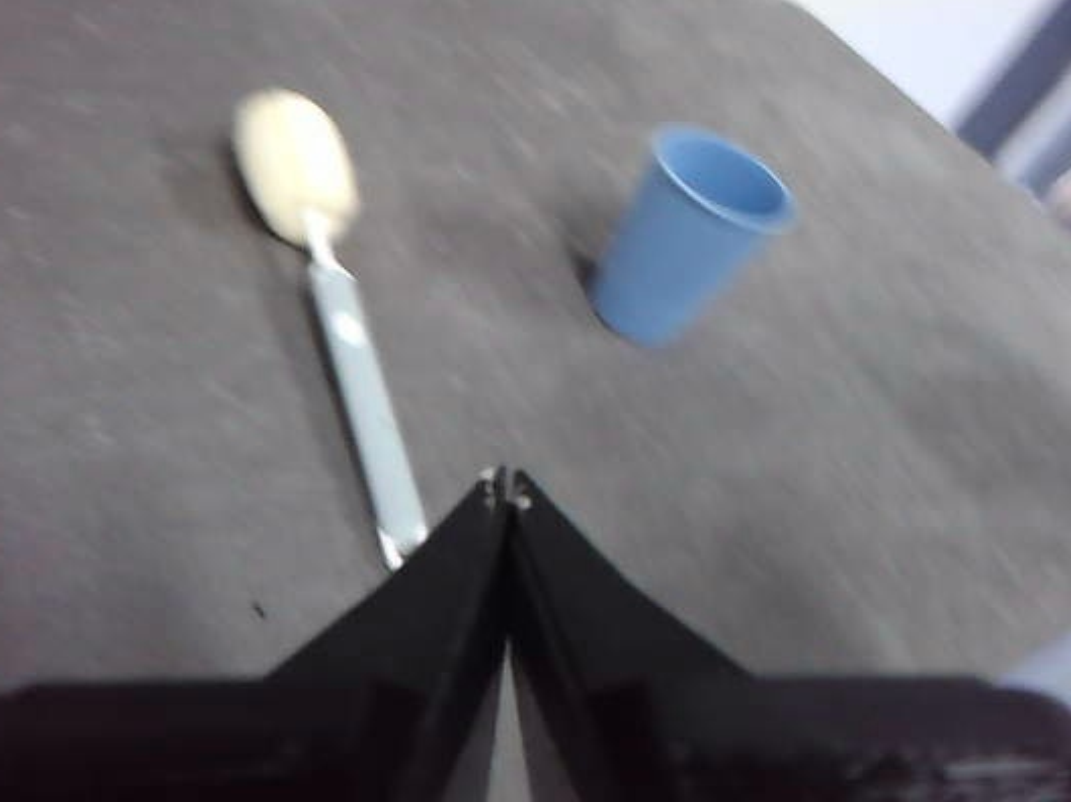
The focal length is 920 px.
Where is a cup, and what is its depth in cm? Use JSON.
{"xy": [667, 260], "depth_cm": 49.7}
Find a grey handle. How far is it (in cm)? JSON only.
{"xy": [389, 476], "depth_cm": 38.6}
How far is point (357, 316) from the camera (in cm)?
43.9
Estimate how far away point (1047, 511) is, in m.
0.58
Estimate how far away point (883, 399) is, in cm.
60.0
